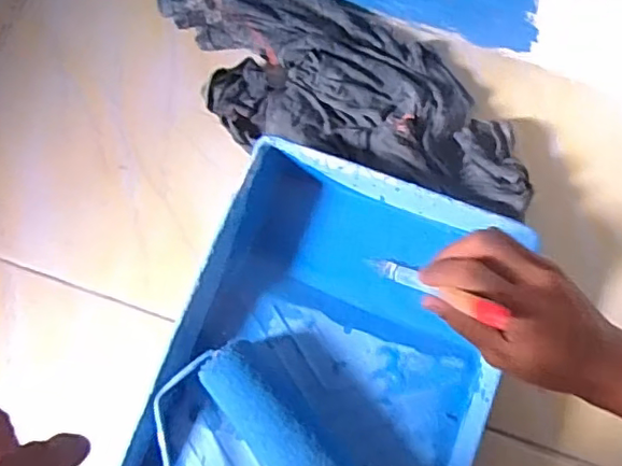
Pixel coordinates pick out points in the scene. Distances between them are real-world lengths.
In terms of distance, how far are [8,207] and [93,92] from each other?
5.46 inches

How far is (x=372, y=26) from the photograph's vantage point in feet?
2.058

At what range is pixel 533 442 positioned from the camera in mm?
565

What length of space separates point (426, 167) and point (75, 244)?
34.6 centimetres

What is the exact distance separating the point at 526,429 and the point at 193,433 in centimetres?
30.5

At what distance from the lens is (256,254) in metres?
0.597

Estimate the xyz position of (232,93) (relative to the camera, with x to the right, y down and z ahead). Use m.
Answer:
(-0.072, -0.138, 0.621)

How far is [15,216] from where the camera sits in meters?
0.640

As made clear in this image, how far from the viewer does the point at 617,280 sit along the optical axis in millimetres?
557

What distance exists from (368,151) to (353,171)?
0.032 metres

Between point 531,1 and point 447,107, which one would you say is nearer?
point 531,1

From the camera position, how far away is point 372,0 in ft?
2.035

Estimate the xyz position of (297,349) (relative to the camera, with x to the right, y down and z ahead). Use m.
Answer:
(-0.008, 0.104, 0.568)

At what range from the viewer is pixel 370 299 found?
0.570 meters

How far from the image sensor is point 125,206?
644 mm

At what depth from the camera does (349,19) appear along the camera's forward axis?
2.070 feet

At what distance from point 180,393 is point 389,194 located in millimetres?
253

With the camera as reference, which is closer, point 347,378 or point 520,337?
point 520,337

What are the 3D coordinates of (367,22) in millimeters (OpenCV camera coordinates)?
(61, -217, 629)

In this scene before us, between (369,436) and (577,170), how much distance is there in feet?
1.058

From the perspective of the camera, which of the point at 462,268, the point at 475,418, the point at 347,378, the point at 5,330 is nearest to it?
the point at 462,268

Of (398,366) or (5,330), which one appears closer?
(398,366)

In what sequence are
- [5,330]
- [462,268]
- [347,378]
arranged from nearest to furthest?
[462,268], [347,378], [5,330]
